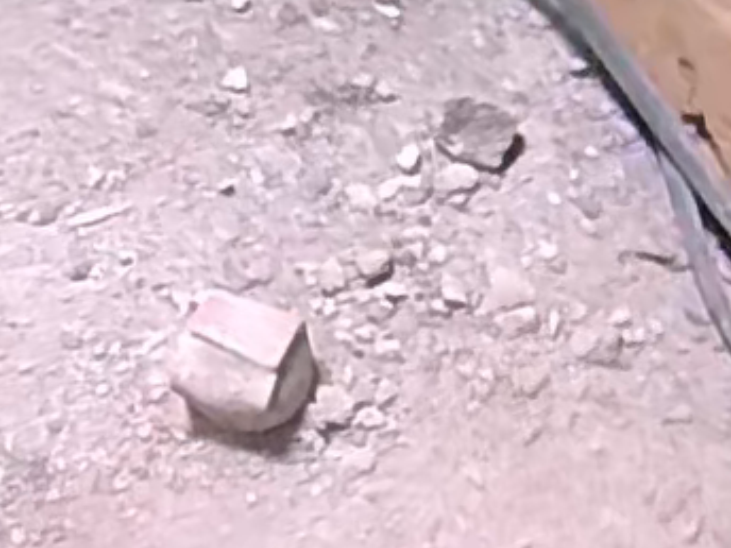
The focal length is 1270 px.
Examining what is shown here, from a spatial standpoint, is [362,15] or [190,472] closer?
[190,472]

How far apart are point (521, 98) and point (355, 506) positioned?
0.827 ft

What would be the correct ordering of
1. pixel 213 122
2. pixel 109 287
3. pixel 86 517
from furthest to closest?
pixel 213 122, pixel 109 287, pixel 86 517

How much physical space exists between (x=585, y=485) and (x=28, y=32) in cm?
39.5

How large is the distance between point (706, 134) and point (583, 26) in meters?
0.103

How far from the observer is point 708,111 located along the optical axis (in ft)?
2.033

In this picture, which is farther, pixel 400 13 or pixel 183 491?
pixel 400 13

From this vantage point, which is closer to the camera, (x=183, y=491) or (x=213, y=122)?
(x=183, y=491)

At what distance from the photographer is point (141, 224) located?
63.5 centimetres

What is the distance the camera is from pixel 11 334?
1.965 ft

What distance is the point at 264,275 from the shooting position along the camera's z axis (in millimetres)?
618

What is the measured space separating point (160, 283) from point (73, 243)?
54 millimetres

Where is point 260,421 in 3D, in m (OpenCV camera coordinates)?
(-0.046, 0.064, 0.551)

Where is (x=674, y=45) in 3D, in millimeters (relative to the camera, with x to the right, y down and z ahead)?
(151, -111, 629)

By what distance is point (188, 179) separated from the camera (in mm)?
651

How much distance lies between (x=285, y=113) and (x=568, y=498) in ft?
0.846

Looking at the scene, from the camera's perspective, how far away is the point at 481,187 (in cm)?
65.0

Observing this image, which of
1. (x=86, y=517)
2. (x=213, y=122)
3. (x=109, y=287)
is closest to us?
(x=86, y=517)

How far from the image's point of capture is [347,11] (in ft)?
2.374

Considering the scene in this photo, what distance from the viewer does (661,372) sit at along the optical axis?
1.923 ft

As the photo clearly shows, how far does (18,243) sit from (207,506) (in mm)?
176

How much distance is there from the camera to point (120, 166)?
65.8cm

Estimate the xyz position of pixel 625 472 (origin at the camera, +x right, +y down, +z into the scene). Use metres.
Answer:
(0.115, 0.088, 0.557)
